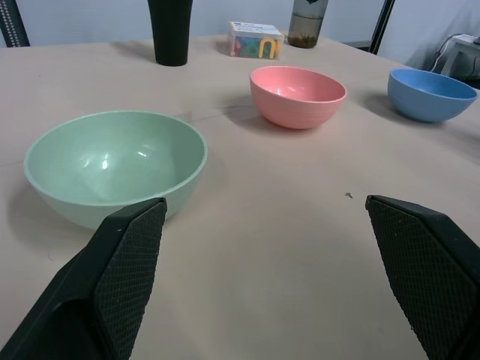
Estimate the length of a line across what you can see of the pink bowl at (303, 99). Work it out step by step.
Real size: about 11.2 cm
Edges: (251, 89), (339, 106)
Apparent size = sqrt((339 - 251)^2 + (106 - 89)^2) = 90 px
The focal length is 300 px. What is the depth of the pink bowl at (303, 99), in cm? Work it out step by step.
Distance = focal length * real size / apparent size = 300 * 11.2 / 90 = 37.3 cm
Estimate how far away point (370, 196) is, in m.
0.103
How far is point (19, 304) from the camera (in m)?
0.182
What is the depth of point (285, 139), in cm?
37.8
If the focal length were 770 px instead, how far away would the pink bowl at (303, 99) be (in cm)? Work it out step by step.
Distance = focal length * real size / apparent size = 770 * 11.2 / 90 = 95.8 cm
